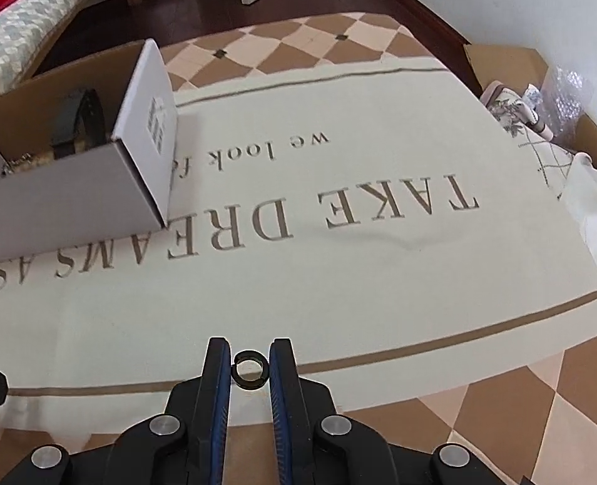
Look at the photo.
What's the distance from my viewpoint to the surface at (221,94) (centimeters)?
30.0 centimeters
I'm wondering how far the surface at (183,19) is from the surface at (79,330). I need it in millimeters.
1746 millimeters
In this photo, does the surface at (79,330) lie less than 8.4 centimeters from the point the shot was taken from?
no
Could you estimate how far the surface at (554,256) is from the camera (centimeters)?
19.3 centimeters
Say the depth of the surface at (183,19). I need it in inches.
59.2 inches
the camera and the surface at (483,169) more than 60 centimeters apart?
no
